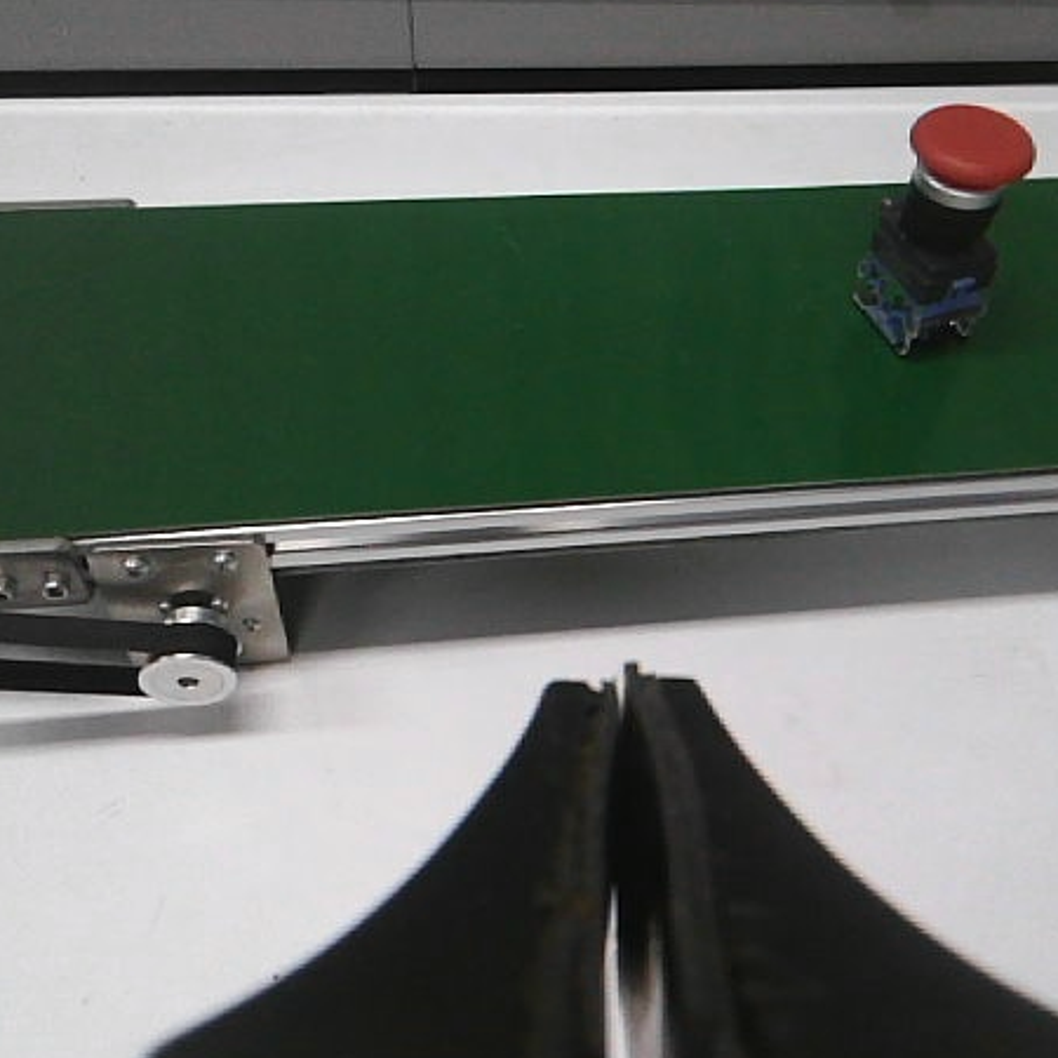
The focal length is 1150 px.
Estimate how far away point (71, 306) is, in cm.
38.9
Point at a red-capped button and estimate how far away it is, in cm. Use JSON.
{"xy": [972, 149], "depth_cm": 33.3}
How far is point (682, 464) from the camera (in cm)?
36.1
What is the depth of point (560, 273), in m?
0.412
